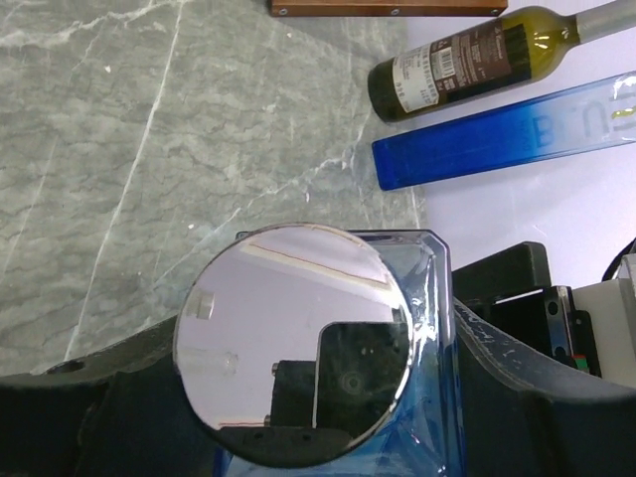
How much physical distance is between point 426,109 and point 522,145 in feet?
0.416

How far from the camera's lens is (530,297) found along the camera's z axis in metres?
0.196

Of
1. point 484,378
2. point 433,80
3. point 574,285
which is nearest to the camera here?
point 484,378

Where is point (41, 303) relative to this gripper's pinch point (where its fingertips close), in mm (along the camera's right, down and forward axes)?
(-147, 15, 80)

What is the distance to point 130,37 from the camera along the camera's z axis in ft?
0.929

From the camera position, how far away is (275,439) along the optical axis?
7.8 centimetres

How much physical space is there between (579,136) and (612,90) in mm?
45

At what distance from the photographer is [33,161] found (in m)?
0.233

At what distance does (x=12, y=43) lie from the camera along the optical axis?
9.15 inches

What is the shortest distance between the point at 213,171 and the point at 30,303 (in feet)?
0.470

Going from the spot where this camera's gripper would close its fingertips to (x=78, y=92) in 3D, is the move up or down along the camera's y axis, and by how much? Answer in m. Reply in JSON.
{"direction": "up", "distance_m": 0.101}

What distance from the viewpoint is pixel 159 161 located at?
28.9 cm

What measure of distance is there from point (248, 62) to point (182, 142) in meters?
0.106

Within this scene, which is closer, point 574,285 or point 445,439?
point 445,439

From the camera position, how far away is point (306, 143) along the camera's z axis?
40.9 centimetres

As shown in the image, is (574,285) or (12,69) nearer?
(12,69)

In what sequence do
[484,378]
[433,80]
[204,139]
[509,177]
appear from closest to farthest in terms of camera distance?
[484,378] < [204,139] < [433,80] < [509,177]

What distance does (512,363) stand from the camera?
0.076 m

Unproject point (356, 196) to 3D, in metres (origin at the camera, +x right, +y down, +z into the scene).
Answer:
(0.043, -0.046, 0.466)

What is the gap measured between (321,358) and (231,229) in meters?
0.254

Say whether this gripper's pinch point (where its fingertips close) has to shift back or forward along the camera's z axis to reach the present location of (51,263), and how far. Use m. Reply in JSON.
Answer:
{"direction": "forward", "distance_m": 0.085}

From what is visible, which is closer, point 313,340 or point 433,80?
point 313,340

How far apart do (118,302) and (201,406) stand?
20.0 cm

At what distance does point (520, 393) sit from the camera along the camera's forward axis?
0.058m

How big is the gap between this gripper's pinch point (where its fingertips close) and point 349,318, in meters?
0.064

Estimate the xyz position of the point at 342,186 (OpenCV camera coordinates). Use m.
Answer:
(0.026, -0.054, 0.446)

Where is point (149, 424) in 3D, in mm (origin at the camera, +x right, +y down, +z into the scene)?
(-29, 32, 76)
